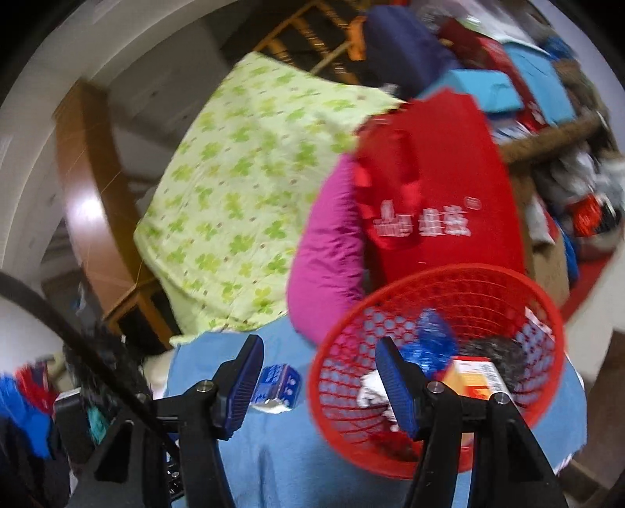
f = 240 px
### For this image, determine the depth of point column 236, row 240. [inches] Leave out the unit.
44.5

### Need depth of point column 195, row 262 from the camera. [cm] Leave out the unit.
112.2

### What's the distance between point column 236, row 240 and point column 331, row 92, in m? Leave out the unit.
0.800

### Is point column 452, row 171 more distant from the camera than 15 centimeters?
Yes

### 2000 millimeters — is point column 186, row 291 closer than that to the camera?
Yes

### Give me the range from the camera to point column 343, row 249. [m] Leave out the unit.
0.423

